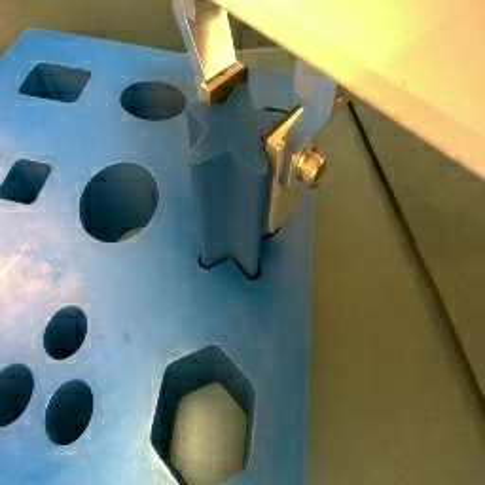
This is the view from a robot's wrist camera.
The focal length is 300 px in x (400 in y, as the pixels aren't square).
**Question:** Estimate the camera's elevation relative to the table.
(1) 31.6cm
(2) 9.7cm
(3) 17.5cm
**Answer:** 3

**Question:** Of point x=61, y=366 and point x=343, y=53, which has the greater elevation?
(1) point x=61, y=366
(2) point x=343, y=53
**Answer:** 2

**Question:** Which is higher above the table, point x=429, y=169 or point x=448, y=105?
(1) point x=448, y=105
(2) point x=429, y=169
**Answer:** 1

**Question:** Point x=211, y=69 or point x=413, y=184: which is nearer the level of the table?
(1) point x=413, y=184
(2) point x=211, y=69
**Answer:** 1

